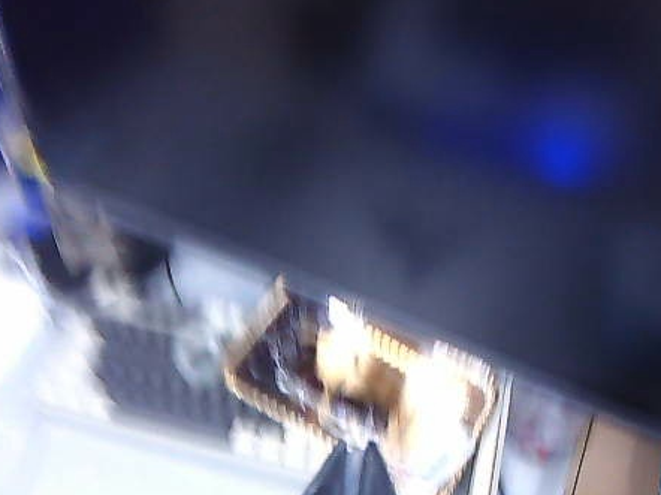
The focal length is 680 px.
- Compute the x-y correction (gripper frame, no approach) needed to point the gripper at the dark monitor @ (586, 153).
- Right 99mm; down 105mm
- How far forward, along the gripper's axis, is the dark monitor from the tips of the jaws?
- ~278mm
